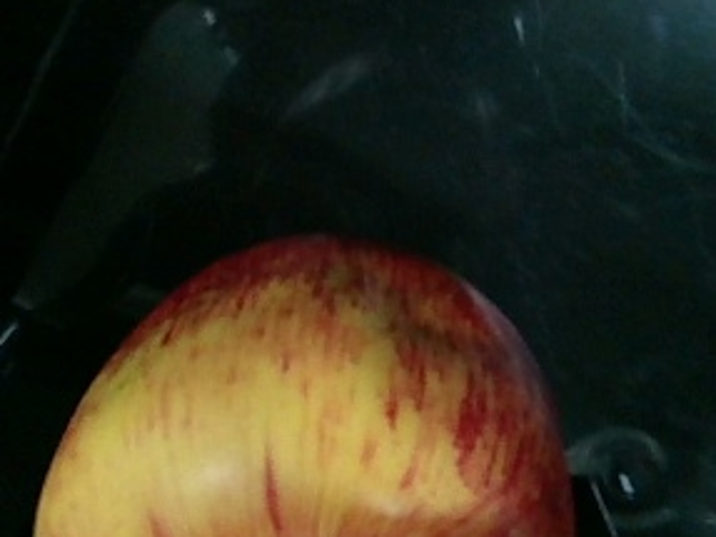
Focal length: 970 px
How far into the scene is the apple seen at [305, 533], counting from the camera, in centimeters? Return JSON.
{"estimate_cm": 10.9}
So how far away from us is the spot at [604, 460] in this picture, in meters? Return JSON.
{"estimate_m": 0.212}
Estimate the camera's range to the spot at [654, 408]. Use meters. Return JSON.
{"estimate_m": 0.205}
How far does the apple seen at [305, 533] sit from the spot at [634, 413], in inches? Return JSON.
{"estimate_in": 4.6}
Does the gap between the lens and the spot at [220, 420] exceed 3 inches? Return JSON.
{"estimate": true}
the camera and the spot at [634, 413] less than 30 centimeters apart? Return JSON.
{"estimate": true}
